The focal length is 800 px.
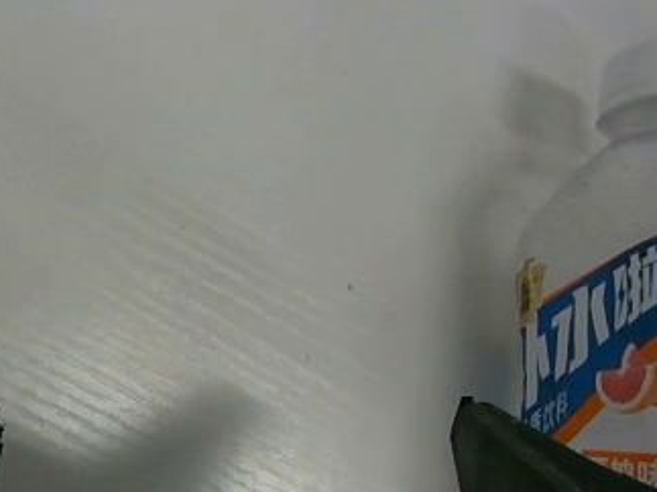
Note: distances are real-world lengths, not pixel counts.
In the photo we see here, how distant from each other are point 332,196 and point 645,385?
0.086 metres

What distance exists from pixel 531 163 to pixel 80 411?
0.496ft

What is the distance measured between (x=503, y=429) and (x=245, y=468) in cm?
7.4

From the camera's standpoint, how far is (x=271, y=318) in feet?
0.622

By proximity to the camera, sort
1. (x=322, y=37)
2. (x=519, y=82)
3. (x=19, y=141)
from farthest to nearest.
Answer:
1. (x=519, y=82)
2. (x=322, y=37)
3. (x=19, y=141)

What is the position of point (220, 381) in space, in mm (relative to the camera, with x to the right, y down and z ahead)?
(-25, 31, 180)

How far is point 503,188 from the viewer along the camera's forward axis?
0.237m

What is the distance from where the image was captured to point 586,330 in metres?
0.196

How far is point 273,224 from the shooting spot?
0.195 metres

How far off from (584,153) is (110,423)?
17.0 cm

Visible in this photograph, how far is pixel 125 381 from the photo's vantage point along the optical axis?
6.61 inches

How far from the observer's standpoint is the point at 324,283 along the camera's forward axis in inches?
7.84

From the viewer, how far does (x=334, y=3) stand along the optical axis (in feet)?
0.710

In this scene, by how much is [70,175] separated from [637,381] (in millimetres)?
134

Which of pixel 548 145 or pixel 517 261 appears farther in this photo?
pixel 548 145

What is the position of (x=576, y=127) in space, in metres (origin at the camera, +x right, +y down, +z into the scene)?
(0.076, -0.036, 0.258)

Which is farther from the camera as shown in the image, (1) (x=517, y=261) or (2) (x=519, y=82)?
(2) (x=519, y=82)

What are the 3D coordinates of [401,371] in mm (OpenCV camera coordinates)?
(19, 33, 207)

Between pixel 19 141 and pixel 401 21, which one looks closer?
pixel 19 141

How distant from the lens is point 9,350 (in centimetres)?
15.6

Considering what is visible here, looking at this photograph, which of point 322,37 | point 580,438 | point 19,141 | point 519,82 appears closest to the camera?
point 19,141

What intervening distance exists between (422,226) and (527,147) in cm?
4.9

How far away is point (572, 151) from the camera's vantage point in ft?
0.838
